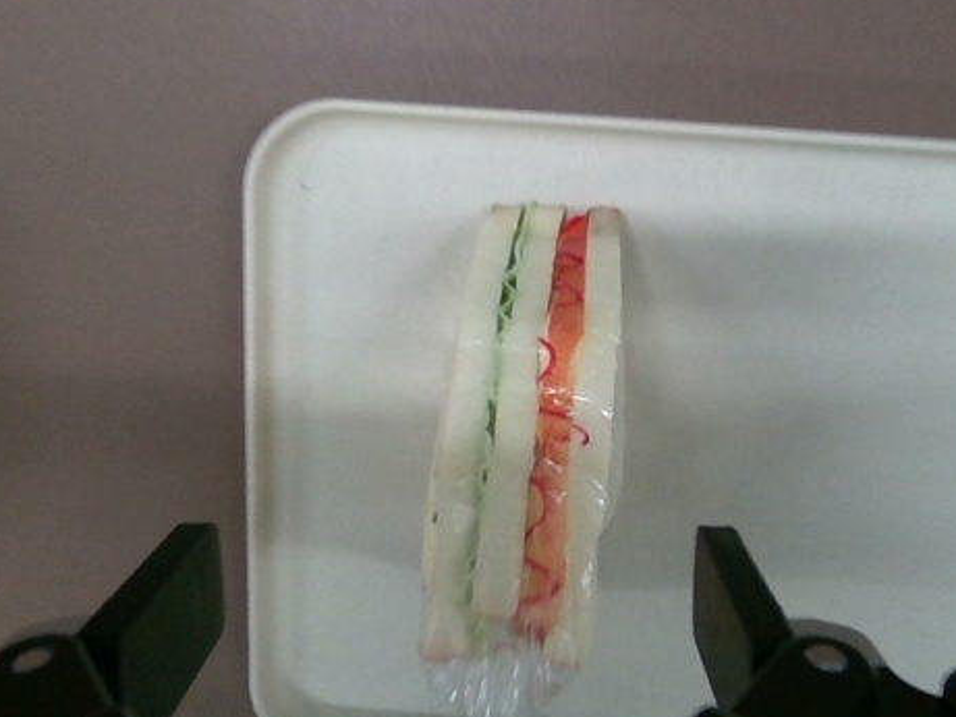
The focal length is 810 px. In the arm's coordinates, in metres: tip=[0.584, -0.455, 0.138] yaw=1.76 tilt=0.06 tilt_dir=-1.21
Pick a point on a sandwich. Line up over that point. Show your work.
Sandwich: pixel (523, 434)
Going straight down, the gripper lands at: (490, 433)
Offset right in the picture ≈ 0.009 m
Offset up in the picture ≈ -0.001 m
Picture right, in the arm's axes = (cos(yaw), sin(yaw)) = (cos(1.76), sin(1.76)) = (-0.188, 0.982)
Picture up, in the arm's axes = (-sin(yaw), cos(yaw)) = (-0.982, -0.188)
Move = offset right · picture right + offset up · picture up = 0.009 · (-0.188, 0.982) + (-0.001) · (-0.982, -0.188) = (-0.001, 0.009) m
New position = tip + move = (0.584, -0.455) + (-0.001, 0.009) = (0.583, -0.446) m
Length of the move = √((-0.001)² + 0.009²) = 0.009 m
Lined up before moving (within 0.02 m)? 0.009 < 0.02, so yes
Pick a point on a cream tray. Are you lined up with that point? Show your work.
Cream tray: pixel (890, 392)
Going straight down, the gripper lands at: (490, 433)
Offset right in the picture ≈ 0.140 m
Offset up in the picture ≈ -0.015 m (measured parallel to the ground, though from here the point appears above the landing spot)
Picture right, in the arm's axes = (cos(yaw), sin(yaw)) = (cos(1.76), sin(1.76)) = (-0.188, 0.982)
Picture up, in the arm's axes = (-sin(yaw), cos(yaw)) = (-0.982, -0.188)
Move = offset right · picture right + offset up · picture up = 0.140 · (-0.188, 0.982) + (-0.015) · (-0.982, -0.188) = (-0.012, 0.140) m
New position = tip + move = (0.584, -0.455) + (-0.012, 0.140) = (0.572, -0.315) m
Length of the move = √((-0.012)² + 0.140²) = 0.141 m
Lined up (within 0.02 m)? 0.141 ≥ 0.02, so no
